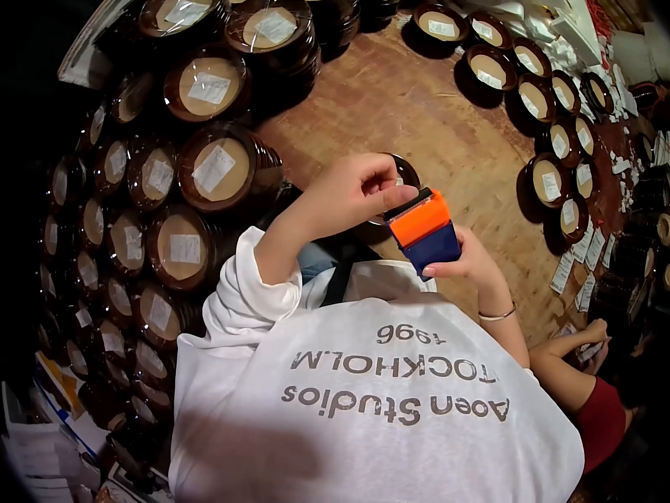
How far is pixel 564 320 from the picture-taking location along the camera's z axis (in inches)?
23.64

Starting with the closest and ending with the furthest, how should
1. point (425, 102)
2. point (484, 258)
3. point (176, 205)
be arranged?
point (484, 258) < point (176, 205) < point (425, 102)

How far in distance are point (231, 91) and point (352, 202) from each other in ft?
1.042

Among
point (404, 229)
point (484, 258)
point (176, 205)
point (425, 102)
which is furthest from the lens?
point (425, 102)

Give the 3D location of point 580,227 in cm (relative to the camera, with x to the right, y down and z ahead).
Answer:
(68.0, -6.9, 46.4)

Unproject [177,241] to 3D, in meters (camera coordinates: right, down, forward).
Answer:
(-0.283, -0.018, 0.401)

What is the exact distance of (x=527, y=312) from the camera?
1.951ft

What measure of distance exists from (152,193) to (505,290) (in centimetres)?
60.4

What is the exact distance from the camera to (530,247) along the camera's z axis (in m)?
0.562

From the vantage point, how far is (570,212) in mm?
495

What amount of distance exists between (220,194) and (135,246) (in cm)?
24.7

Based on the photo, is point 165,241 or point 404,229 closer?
point 404,229

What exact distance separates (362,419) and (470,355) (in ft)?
0.429

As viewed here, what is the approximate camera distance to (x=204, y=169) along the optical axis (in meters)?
0.375

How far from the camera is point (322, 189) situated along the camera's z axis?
231mm

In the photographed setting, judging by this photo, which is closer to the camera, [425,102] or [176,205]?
[176,205]

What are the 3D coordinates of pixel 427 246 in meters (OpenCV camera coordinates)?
(0.097, -0.006, 0.257)

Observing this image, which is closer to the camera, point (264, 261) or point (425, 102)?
point (264, 261)

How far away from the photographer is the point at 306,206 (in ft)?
0.768

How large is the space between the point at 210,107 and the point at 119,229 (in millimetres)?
313

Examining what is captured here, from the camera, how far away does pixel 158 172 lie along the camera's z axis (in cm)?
38.5

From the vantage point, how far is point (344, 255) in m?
0.550

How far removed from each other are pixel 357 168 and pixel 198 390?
9.85 inches
